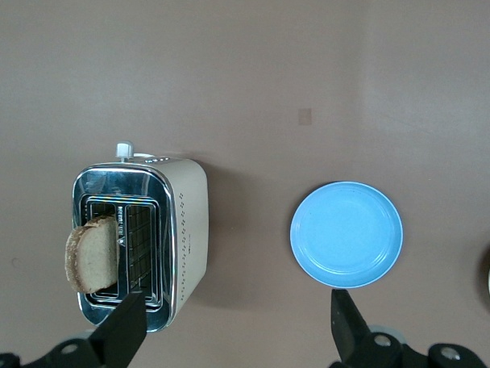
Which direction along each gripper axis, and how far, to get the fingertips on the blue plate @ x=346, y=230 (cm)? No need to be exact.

right: 17 centimeters, then down: 7 centimeters, then forward: 41 centimeters

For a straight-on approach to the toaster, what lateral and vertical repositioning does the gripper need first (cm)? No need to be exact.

left: 13 centimeters, then up: 2 centimeters

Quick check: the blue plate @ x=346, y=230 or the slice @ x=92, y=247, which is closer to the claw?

the slice

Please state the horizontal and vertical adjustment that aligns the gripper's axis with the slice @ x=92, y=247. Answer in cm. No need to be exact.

left: 22 centimeters, then down: 5 centimeters

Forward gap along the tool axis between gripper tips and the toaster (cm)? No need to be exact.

26 centimeters

